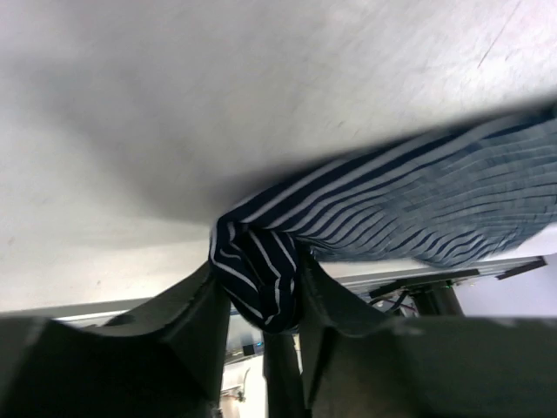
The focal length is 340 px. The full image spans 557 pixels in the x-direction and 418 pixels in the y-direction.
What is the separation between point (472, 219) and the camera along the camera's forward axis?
0.542 ft

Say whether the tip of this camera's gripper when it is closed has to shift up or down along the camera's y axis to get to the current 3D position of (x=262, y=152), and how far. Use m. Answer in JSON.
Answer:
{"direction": "up", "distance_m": 0.036}

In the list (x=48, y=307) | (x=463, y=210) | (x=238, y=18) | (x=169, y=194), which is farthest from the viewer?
(x=48, y=307)

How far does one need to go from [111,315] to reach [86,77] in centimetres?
23.4

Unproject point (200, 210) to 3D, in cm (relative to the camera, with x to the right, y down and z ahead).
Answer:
(-3.0, -0.1, 13.4)

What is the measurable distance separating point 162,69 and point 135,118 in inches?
0.66

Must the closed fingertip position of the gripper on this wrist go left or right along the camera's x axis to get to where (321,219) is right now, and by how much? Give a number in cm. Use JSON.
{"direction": "right", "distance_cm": 2.3}

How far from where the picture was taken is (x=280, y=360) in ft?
0.543

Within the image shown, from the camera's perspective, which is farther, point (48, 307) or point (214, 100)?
point (48, 307)

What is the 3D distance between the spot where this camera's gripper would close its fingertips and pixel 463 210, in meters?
0.093

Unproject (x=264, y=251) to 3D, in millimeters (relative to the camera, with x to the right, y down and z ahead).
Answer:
(-5, 14, 130)

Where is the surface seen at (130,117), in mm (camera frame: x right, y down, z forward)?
(-35, -23, 82)

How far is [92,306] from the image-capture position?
225mm

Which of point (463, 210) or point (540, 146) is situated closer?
point (540, 146)

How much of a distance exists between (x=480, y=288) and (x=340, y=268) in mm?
612

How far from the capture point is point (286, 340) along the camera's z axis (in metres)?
0.171

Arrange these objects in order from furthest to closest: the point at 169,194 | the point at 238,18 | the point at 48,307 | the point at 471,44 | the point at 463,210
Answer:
the point at 48,307 → the point at 463,210 → the point at 169,194 → the point at 471,44 → the point at 238,18

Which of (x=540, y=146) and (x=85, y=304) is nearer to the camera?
(x=540, y=146)

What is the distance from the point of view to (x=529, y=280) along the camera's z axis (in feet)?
2.220

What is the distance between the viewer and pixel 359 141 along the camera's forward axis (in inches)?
4.54

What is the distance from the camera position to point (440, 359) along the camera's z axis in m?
0.031

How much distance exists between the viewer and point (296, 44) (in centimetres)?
7.4

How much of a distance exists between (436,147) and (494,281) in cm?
75.2

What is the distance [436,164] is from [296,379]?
0.116 m

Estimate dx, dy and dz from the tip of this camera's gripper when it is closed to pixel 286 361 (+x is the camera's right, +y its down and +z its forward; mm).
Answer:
(10, 55, 16)

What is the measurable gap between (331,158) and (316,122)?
23 mm

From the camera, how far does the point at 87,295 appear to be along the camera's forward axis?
0.201 meters
